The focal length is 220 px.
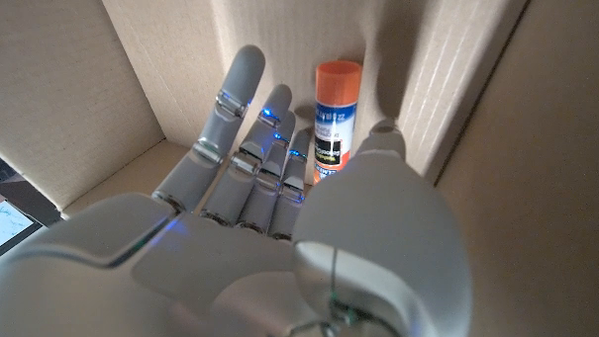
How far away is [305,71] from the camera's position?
14.8 centimetres

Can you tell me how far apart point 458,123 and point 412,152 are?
30mm

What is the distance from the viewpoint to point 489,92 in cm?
11.6

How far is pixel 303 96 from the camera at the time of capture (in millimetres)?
158

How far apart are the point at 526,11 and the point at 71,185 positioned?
1.119 ft

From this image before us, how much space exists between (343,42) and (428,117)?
6.6 cm

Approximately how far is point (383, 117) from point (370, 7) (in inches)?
2.26

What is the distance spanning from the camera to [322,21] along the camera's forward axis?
0.419 ft

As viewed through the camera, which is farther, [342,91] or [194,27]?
[194,27]

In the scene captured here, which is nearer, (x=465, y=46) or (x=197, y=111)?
(x=465, y=46)

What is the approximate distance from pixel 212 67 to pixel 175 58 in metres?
0.039

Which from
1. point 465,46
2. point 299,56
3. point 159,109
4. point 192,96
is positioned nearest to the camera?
point 465,46

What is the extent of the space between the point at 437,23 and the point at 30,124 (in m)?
0.295

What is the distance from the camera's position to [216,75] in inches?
7.04

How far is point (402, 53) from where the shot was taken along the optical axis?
12.4 centimetres

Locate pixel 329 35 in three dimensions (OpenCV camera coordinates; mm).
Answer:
(17, -71, 130)

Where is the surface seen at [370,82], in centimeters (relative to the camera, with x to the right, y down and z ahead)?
(4.3, -4.8, 13.7)

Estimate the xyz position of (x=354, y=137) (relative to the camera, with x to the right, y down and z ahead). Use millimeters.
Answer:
(39, -20, 157)

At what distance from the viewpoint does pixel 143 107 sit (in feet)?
0.777

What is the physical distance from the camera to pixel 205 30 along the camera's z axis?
159 mm

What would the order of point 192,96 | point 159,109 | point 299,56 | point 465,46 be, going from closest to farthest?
point 465,46, point 299,56, point 192,96, point 159,109

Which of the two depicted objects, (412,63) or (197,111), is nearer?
(412,63)

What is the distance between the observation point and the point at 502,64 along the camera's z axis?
11.0cm
